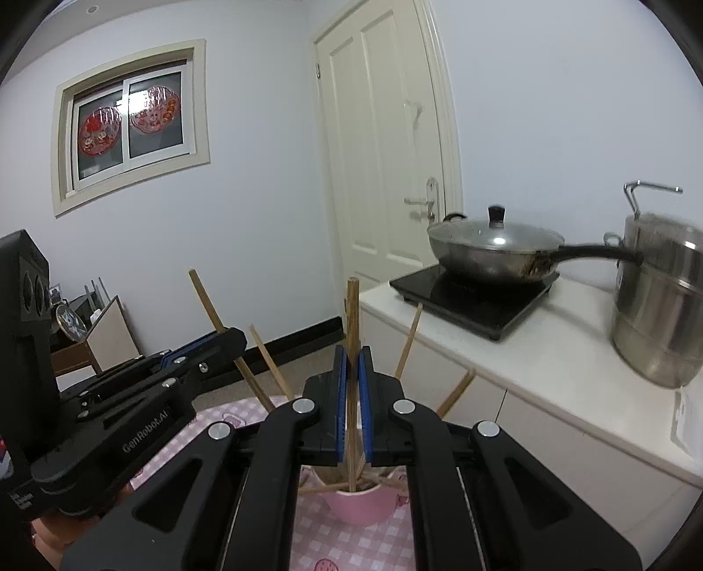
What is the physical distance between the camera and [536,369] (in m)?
0.320

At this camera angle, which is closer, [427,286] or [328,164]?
[427,286]

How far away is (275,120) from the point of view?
134.2 centimetres

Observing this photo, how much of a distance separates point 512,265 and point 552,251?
7.9 cm

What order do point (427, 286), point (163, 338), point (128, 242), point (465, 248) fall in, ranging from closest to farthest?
point (465, 248) → point (427, 286) → point (128, 242) → point (163, 338)

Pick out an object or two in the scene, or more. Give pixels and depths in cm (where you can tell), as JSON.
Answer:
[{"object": "lidded wok", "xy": [496, 251], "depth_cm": 41.0}, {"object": "window", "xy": [131, 123]}, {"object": "white counter", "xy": [549, 365], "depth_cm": 32.0}, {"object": "steel steamer pot", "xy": [659, 308]}, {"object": "upright chopstick", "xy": [352, 308]}, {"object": "black induction hob", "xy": [474, 294], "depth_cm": 48.8}]

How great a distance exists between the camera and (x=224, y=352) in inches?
5.49

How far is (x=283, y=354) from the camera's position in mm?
1743

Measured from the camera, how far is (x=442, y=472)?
0.051 m

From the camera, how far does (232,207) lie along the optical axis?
54.36 inches

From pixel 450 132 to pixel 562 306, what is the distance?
25.76 inches

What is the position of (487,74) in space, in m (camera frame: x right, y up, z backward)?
(0.421, 0.648, -0.558)

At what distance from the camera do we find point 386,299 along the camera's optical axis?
60.8 cm

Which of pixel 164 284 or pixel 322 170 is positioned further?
pixel 322 170

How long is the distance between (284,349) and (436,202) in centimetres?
134.9

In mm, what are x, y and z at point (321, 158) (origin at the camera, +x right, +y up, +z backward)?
(-174, 787, -1542)

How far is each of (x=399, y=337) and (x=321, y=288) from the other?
1323 mm

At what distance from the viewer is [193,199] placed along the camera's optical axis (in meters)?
1.252
